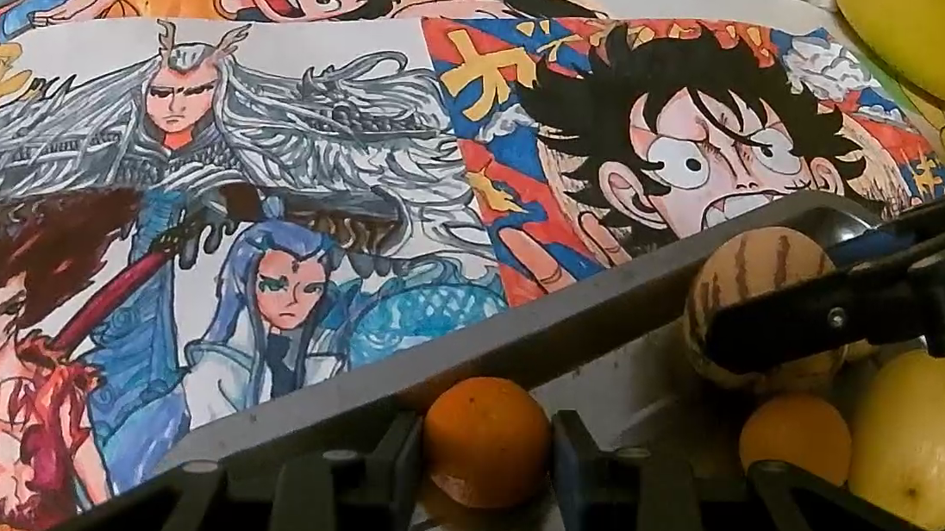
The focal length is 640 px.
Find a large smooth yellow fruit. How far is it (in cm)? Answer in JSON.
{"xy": [928, 422], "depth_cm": 14.3}
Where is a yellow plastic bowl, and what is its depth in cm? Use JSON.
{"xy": [918, 10], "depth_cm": 31.1}
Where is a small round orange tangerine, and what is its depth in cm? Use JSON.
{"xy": [487, 438], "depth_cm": 14.3}
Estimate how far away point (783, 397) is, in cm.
17.1
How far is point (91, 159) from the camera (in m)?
0.20
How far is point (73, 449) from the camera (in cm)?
14.3
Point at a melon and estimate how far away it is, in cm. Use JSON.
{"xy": [765, 259], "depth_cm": 17.6}
